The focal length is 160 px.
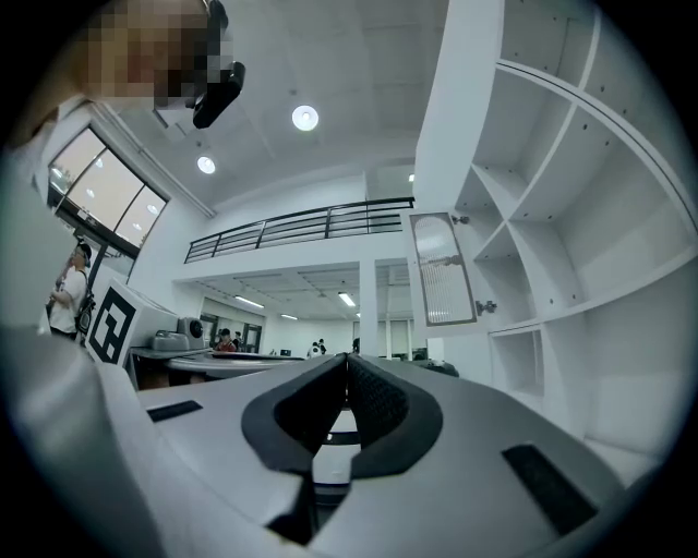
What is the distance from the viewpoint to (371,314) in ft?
6.43

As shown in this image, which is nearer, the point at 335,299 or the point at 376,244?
the point at 376,244

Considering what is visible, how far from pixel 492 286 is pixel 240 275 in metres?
3.57

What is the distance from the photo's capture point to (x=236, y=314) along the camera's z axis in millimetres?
5299

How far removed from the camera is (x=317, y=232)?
282.8cm

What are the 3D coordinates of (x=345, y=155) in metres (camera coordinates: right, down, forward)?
(-0.078, -2.738, 3.239)

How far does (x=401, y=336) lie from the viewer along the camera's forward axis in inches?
201.47

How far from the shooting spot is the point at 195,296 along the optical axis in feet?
12.98

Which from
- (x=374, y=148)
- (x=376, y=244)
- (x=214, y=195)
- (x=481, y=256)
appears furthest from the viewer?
(x=214, y=195)

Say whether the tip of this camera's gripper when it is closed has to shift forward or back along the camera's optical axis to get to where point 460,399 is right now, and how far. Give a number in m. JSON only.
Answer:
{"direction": "back", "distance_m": 0.057}

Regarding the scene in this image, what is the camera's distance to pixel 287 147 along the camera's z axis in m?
3.25

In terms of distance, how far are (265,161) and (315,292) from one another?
11.978 feet

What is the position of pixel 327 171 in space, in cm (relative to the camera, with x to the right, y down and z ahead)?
(-47.4, -237.5, 335.8)

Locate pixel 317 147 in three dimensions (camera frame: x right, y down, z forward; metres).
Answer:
(-0.746, -3.127, 3.375)

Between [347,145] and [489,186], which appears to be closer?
[489,186]

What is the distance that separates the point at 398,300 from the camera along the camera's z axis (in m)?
4.00

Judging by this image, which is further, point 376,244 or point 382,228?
point 382,228

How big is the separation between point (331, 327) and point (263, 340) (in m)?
2.83

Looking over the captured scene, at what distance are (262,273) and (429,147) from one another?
3.11 metres

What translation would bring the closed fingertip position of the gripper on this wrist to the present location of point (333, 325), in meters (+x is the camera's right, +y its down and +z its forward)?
(-0.530, 1.656, 5.460)

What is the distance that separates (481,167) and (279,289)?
161.98 inches

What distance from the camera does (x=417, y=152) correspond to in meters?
1.97

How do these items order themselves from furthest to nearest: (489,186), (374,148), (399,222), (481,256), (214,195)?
(214,195), (374,148), (399,222), (481,256), (489,186)

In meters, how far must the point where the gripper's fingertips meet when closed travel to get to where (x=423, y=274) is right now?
0.66

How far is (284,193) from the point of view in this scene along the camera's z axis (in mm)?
3643

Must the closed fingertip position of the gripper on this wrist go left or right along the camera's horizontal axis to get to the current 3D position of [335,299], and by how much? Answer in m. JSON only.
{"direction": "left", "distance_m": 0.336}

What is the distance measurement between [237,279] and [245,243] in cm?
89.2
